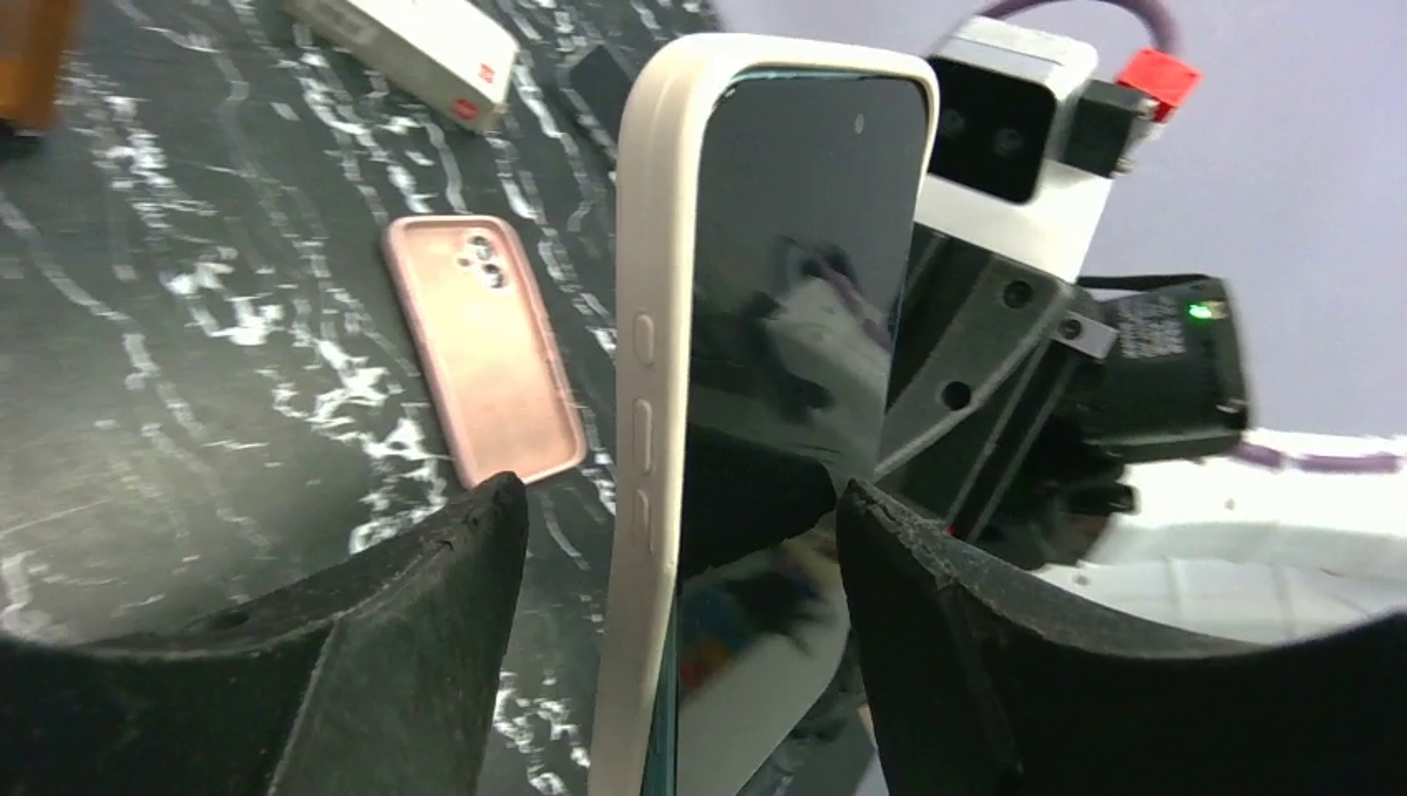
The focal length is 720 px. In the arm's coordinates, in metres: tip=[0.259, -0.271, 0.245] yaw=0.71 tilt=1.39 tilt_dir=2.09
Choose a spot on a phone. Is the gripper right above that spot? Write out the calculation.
Phone: pixel (798, 282)
Going straight down, the gripper lands at: (679, 490)
Error right in the image ≈ -0.020 m, ignoring height (the point only appears right of the landing spot because of the viewpoint)
Error up in the image ≈ 0.020 m
Image right, in the arm's axes = (cos(yaw), sin(yaw)) = (cos(0.71), sin(0.71)) = (0.758, 0.652)
Image up, in the arm's axes = (-sin(yaw), cos(yaw)) = (-0.652, 0.758)
Move = error right × image right + error up × image up = -0.020 × (0.758, 0.652) + 0.020 × (-0.652, 0.758) = (-0.028, 0.002) m
Target = tip + move = (0.259, -0.271) + (-0.028, 0.002) = (0.231, -0.269) m
Distance to move = √((-0.028)² + 0.002²) = 0.028 m
Lined up (within 0.02 m)? 0.028 ≥ 0.02, so no
